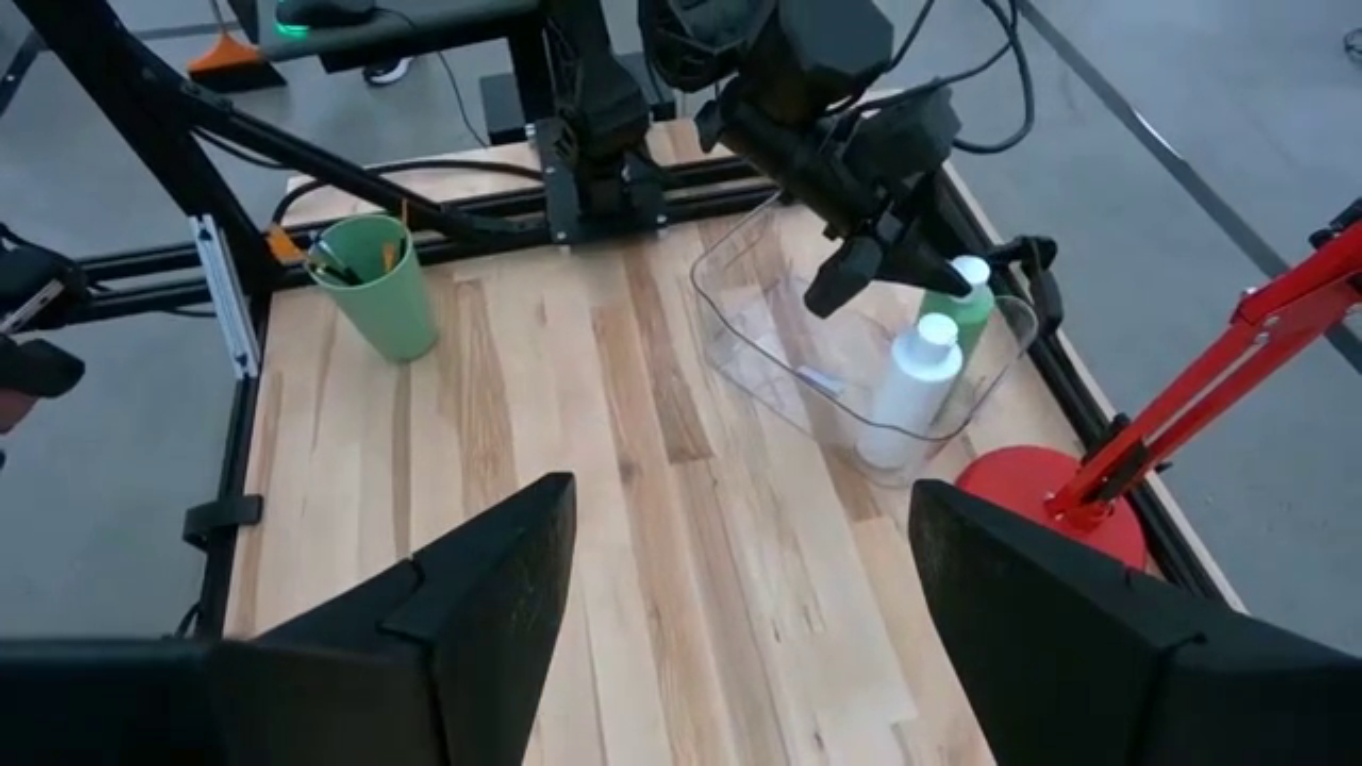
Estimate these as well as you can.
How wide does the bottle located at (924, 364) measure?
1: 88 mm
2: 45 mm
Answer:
2: 45 mm
